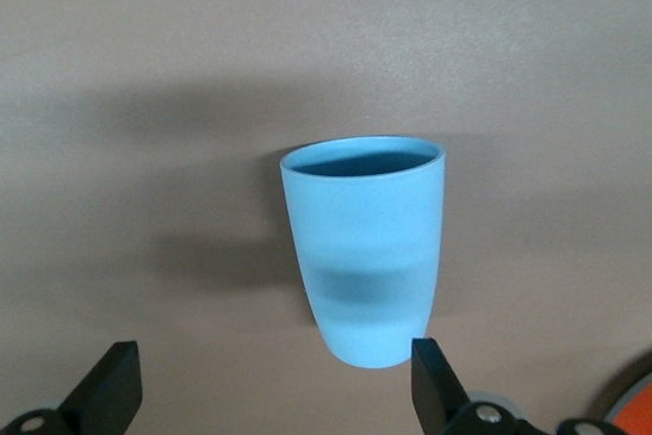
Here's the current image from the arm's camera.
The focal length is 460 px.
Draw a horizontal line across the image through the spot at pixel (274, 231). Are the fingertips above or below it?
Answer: below
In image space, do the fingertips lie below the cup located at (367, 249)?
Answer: yes
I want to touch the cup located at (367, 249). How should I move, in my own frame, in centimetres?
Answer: 3.8 to the right; 2.4 up; 4.4 forward
